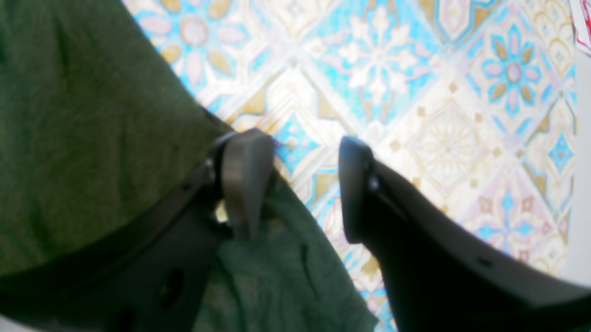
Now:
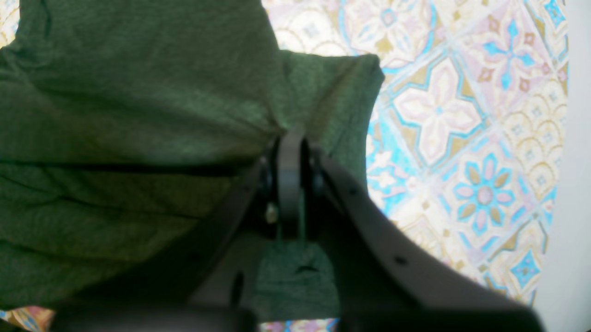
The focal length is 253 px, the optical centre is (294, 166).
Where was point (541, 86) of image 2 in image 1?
[545, 250]
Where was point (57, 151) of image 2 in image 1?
out of view
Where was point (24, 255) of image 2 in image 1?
out of view
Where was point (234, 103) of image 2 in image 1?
out of view
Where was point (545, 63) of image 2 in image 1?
[546, 226]
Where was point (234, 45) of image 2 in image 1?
out of view
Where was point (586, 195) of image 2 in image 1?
out of view
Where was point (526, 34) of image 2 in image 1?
[526, 203]
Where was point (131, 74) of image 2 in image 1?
out of view
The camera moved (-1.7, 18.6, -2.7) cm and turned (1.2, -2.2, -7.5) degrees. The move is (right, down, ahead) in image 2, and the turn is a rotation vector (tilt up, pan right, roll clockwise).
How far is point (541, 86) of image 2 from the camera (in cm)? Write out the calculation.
In image 1: (545, 250)
Lens distortion: small
Without the rotation = (545, 250) rotated by (-1.2, 2.2, 7.5) degrees = (553, 294)
Parallax in y = 294 − 86 = 208 px
Pixels from centre = 294 − 166 = 128 px
Depth = (focal length × move down − pixels from centre × move ahead) ÷ parallax = (253 × 18.6 − 128 × (-2.7)) ÷ 208 = (4705.8 − (-345.6)) ÷ 208 = 5051.4 ÷ 208 = 24.3 cm
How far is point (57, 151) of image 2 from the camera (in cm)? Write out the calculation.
In image 1: out of view, so can't triangulate
Depth ≈ 14.6 cm
